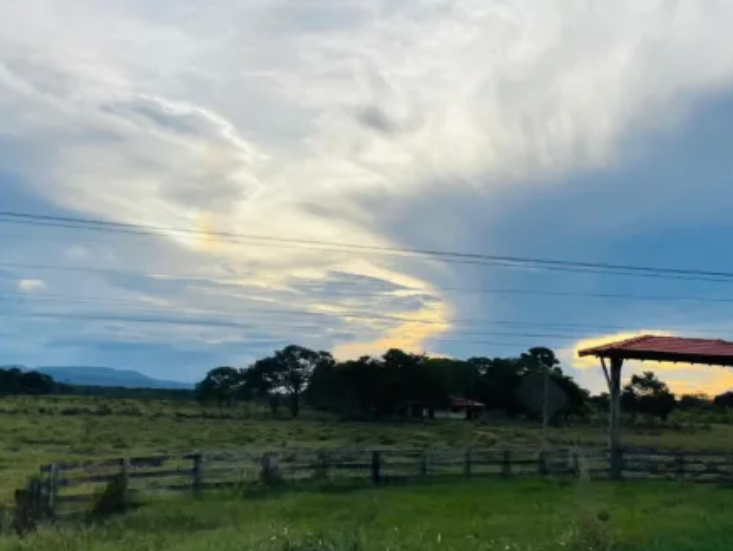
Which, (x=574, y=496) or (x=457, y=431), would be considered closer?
(x=574, y=496)

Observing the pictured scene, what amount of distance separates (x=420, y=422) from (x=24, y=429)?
22.4 m

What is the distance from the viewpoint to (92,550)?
10753 millimetres

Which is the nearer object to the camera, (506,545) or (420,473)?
(506,545)

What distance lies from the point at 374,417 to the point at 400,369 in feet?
15.3

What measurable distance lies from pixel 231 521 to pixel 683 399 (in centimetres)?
6676

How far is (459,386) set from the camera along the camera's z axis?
234 ft

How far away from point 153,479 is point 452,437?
2477cm

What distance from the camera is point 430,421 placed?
6324 centimetres

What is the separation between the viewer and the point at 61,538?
1256 cm

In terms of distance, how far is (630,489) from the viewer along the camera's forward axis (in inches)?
821

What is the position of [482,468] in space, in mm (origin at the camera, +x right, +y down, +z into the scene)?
(2825, 4679, 24462)

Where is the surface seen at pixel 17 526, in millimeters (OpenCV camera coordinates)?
(-5096, 3688, 15117)

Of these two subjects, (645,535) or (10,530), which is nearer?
(645,535)

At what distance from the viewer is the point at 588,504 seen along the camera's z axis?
55.7ft

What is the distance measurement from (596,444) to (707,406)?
44.6 meters

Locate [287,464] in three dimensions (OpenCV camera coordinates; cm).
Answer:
(-171, 411, 2209)

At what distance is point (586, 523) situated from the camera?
1204cm

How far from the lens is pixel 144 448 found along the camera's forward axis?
38.3 metres

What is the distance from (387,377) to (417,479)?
42.1m

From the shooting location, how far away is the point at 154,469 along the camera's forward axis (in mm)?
19589

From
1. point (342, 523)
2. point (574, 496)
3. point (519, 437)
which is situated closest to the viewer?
point (342, 523)

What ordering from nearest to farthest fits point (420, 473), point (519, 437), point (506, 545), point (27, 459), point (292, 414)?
1. point (506, 545)
2. point (420, 473)
3. point (27, 459)
4. point (519, 437)
5. point (292, 414)
